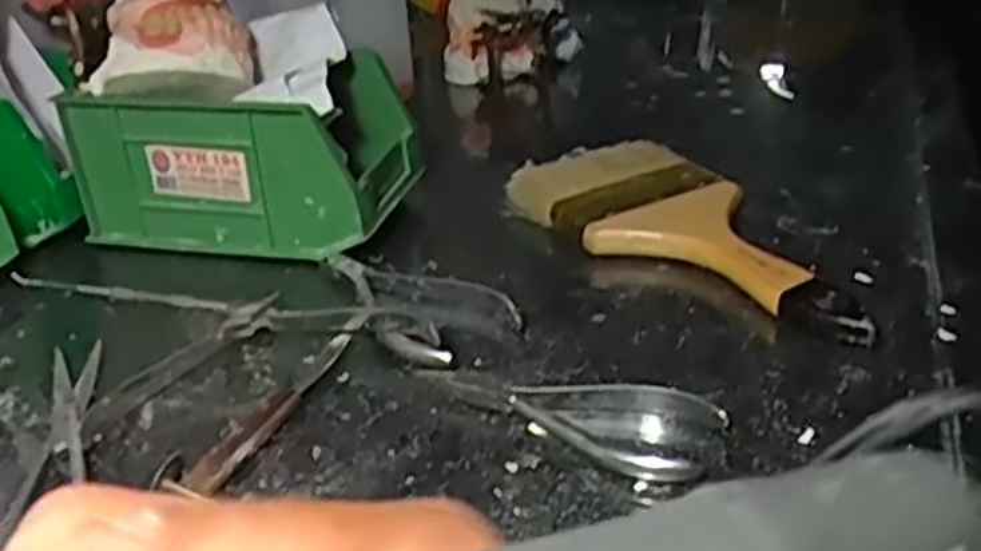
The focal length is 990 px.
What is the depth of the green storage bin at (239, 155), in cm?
55.8
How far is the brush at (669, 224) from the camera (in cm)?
50.8
